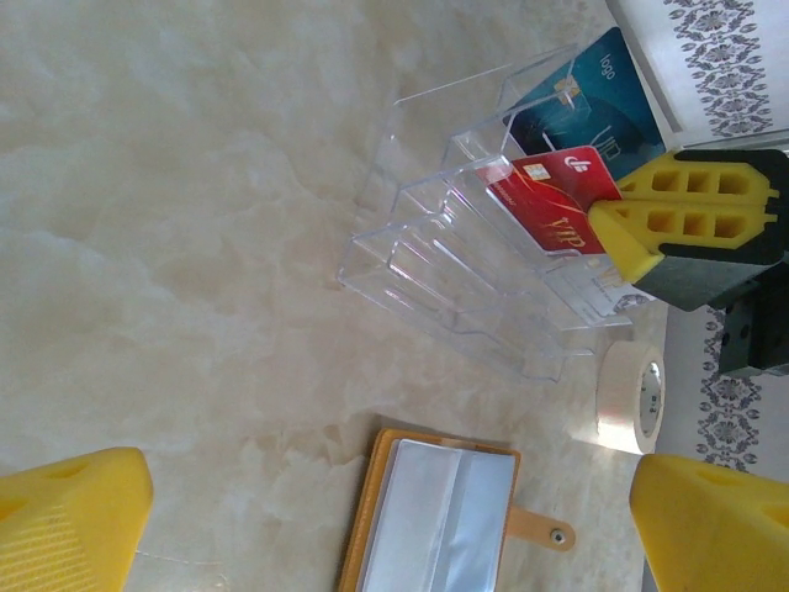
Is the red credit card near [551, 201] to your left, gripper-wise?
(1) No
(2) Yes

1

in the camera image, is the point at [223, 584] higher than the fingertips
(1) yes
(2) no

2

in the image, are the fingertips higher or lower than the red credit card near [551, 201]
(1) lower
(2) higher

1

